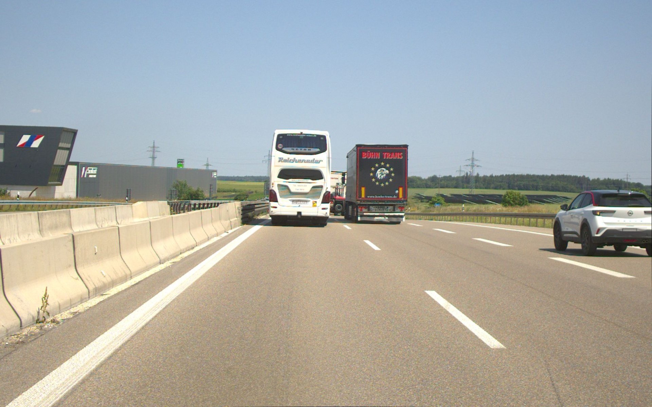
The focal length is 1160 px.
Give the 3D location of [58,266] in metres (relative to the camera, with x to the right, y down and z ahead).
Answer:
(-3.20, 0.81, 14.05)

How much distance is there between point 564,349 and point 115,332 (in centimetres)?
452

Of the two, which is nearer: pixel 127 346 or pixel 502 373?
pixel 502 373

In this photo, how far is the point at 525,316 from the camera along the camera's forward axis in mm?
13868

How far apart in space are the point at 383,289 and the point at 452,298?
150cm

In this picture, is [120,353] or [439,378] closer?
[439,378]

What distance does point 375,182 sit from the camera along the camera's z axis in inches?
2234

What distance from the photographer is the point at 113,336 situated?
11.6 metres

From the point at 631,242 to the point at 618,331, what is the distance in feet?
44.6

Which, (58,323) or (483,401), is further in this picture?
(58,323)

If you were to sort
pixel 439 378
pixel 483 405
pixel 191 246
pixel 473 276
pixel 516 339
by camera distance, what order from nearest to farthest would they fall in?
pixel 483 405
pixel 439 378
pixel 516 339
pixel 473 276
pixel 191 246

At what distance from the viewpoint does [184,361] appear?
32.7 feet

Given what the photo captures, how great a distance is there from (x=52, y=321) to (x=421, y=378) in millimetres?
5014

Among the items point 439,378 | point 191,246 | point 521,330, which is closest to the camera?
point 439,378

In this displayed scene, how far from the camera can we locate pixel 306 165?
46693mm

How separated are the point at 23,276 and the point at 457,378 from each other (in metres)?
5.33

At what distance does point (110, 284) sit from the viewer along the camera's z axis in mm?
16372

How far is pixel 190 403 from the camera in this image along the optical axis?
8000 millimetres

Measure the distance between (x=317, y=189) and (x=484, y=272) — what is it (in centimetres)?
2608

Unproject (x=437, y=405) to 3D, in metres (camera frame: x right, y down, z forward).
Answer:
(0.79, 1.43, 8.11)

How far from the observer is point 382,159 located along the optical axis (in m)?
56.7

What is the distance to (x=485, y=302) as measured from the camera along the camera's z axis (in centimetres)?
1552

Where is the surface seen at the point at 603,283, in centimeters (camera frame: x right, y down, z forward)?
(455, 136, 1889)
